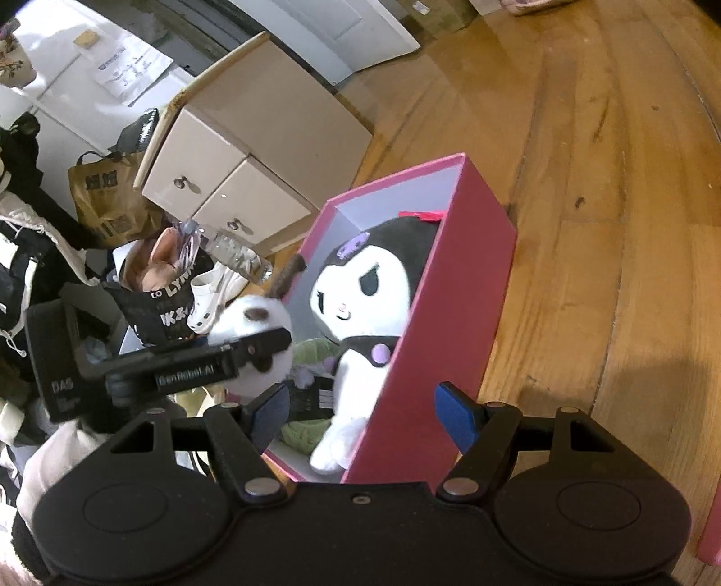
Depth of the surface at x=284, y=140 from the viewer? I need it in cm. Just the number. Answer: 55.2
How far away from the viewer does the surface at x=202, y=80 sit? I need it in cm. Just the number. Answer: 42.0
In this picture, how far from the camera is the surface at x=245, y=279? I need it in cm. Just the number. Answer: 79.3
